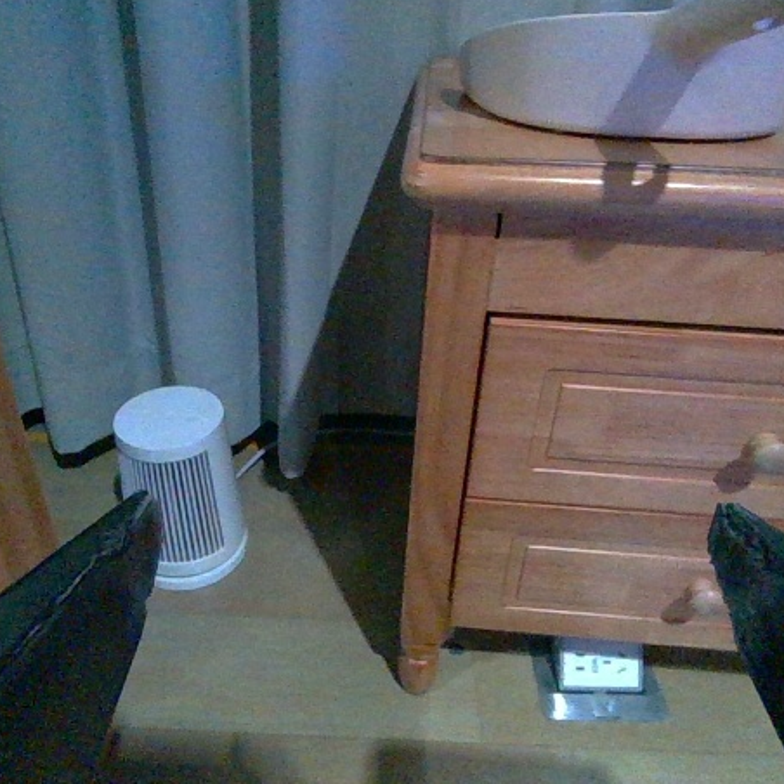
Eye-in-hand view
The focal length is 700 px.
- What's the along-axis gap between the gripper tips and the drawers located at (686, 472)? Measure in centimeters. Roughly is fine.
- 28 cm
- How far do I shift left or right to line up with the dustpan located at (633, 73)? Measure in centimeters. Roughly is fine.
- right by 14 cm
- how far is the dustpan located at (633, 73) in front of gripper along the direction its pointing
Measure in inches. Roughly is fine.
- 13 in
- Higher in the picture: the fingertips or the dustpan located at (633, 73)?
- the dustpan located at (633, 73)
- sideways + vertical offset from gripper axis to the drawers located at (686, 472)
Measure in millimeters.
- right by 196 mm and down by 209 mm
